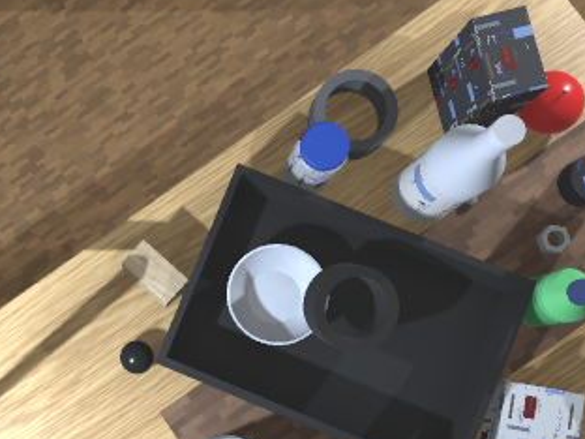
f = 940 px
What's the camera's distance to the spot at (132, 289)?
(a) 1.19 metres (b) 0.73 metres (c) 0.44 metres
(a)
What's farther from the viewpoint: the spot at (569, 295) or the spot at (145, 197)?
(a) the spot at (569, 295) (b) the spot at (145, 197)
(b)
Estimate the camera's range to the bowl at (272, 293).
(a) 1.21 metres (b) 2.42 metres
(a)
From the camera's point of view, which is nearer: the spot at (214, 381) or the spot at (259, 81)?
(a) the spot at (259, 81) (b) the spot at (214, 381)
(b)
